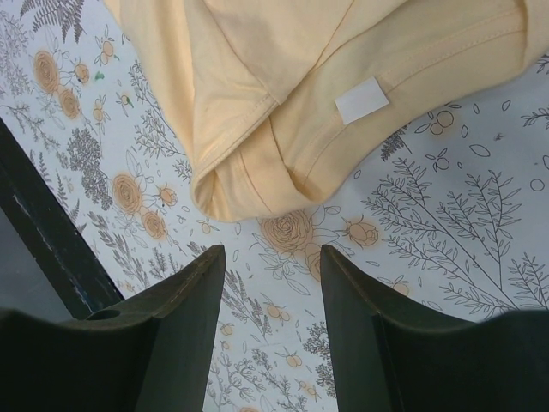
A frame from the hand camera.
Between point 5,88 and point 142,77, the greater distance from the camera belongs to point 5,88.
In camera coordinates, point 101,177 has a depth of 33.7 centimeters.
Point 427,218 and point 5,88 are 45.3 centimeters apart.
Measured from the camera, point 280,300 is 27.2 centimeters away.
Measured from the camera, point 221,265 is 13.8 centimeters away.
As far as I can tell, point 100,269 is 39.0 centimeters from the camera.
The distance from the camera to point 427,218 is 19.9 centimeters.
